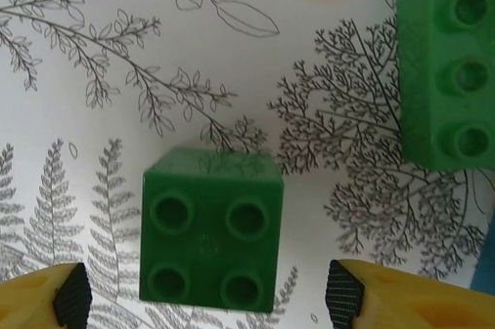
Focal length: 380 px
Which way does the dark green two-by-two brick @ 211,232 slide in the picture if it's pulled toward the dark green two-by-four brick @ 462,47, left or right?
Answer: right
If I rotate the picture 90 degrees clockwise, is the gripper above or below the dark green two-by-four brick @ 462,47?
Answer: above
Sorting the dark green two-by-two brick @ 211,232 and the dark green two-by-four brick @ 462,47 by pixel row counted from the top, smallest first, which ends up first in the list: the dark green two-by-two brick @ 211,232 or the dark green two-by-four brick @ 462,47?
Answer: the dark green two-by-four brick
